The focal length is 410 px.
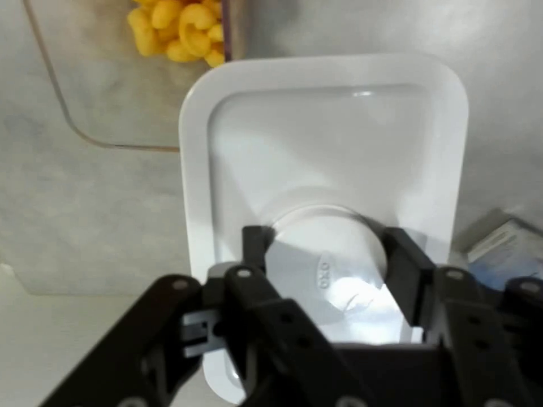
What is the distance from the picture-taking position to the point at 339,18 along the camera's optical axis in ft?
1.101

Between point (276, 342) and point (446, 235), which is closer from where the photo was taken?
point (276, 342)

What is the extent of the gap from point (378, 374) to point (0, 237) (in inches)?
24.56

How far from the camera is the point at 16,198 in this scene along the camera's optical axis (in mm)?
511

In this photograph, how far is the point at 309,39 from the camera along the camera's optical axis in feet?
1.142

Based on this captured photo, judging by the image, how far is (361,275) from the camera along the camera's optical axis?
0.170 meters

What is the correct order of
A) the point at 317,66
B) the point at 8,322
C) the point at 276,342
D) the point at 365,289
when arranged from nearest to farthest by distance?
the point at 276,342 → the point at 317,66 → the point at 365,289 → the point at 8,322

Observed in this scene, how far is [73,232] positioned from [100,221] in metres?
0.051

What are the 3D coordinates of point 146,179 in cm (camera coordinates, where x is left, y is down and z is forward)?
(14.4, -2.7, 46.8)

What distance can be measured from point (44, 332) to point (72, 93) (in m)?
0.387

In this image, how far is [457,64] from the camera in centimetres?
35.2

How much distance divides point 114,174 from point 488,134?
388 millimetres

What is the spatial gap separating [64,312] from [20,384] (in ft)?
0.362

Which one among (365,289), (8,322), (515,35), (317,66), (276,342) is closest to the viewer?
(276,342)

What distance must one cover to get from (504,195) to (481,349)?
0.398m

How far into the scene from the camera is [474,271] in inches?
18.59

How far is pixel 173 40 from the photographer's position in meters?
0.341

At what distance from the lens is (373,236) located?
0.169 meters

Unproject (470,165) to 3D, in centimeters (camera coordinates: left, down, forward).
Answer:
(-19.4, -3.7, 41.5)

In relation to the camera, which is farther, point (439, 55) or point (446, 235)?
point (439, 55)

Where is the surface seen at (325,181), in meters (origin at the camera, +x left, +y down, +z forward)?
(-0.022, -0.009, 0.172)

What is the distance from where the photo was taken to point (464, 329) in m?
0.095
